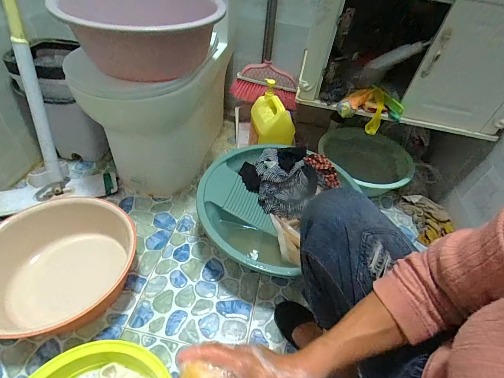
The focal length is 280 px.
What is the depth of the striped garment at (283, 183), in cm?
88.9
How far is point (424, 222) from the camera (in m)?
0.98
